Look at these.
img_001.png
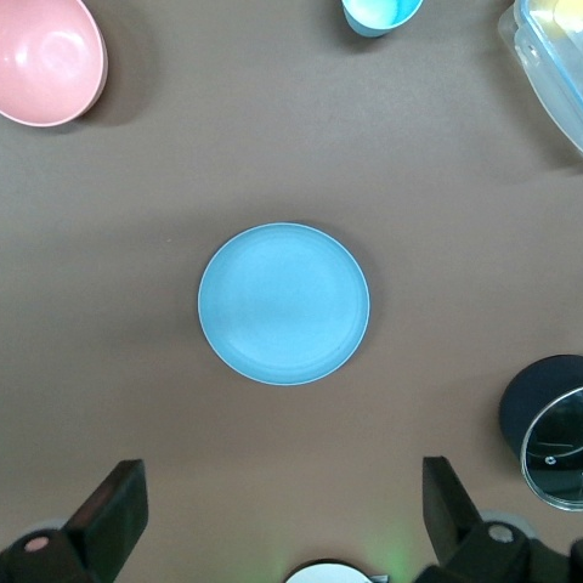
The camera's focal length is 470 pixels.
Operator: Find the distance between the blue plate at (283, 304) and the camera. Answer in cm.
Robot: 56.9
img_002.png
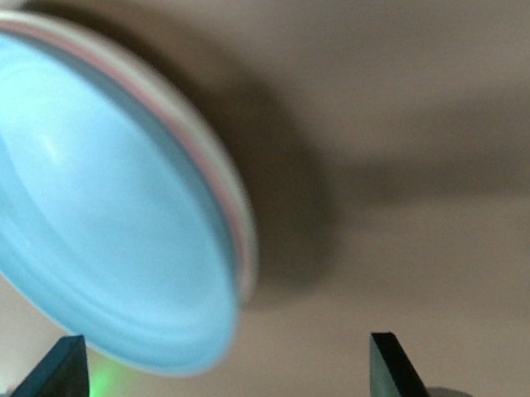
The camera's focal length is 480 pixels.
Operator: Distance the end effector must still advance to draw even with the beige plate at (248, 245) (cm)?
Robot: 5.8
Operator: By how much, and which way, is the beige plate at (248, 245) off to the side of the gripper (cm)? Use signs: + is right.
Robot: 0.5
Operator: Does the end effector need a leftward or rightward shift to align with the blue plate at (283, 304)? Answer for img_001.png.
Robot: left
